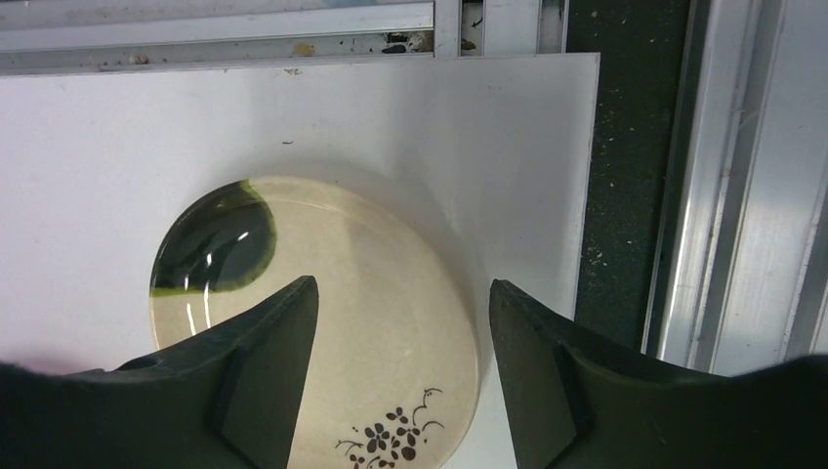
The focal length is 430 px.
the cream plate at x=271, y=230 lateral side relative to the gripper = left
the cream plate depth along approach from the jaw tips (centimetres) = 3.6
